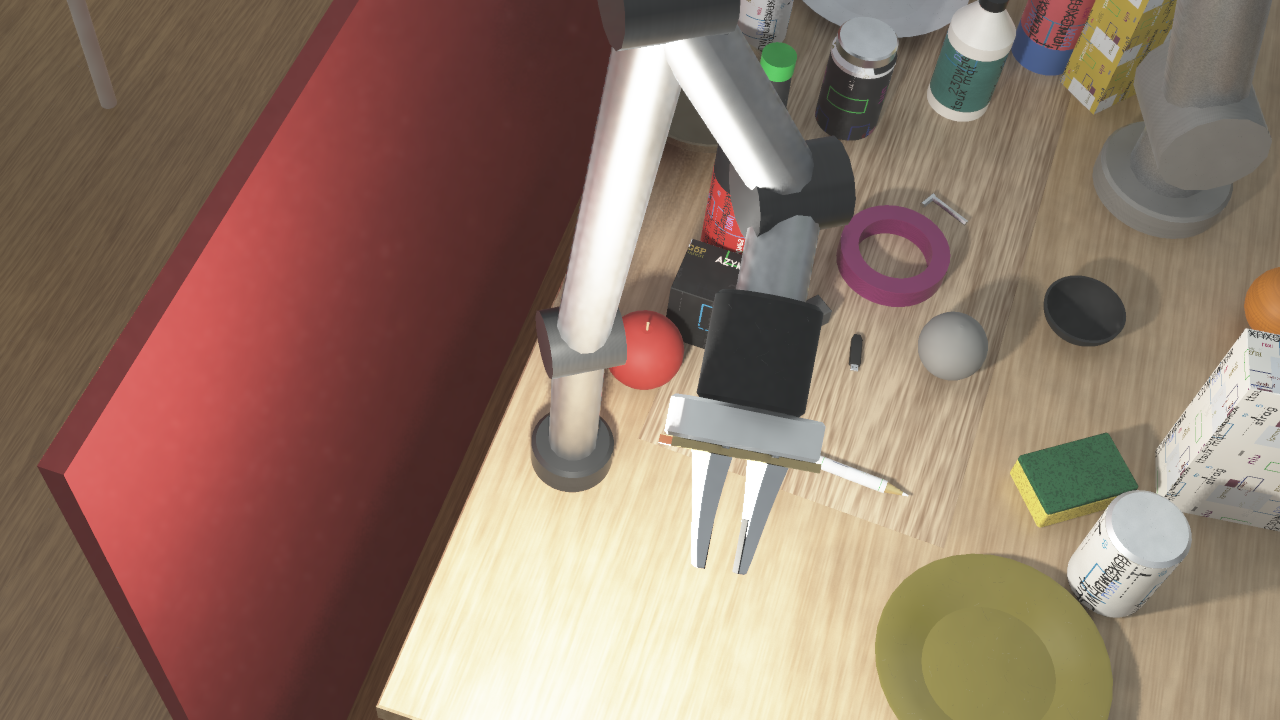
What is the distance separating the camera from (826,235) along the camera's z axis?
153.9 centimetres

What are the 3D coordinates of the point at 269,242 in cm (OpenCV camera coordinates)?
(-31.0, -9.8, 123.8)

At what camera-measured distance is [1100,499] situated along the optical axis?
135.5 cm

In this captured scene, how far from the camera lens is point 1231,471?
1.32 m

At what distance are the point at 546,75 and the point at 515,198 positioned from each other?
177 mm

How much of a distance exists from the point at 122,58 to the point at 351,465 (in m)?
1.34

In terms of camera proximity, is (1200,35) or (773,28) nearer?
(1200,35)

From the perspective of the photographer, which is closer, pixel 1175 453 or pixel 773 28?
pixel 1175 453

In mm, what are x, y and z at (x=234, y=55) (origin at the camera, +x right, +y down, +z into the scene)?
(-741, -557, 2705)

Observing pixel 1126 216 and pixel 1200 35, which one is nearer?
pixel 1200 35

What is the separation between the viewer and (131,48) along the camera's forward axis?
2694mm

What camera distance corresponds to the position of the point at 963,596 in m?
1.31

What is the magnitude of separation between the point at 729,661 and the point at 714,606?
0.170ft

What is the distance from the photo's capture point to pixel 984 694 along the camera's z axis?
49.99 inches

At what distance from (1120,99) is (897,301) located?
1.358 ft

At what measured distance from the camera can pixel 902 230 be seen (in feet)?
5.05

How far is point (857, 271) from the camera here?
1485 mm

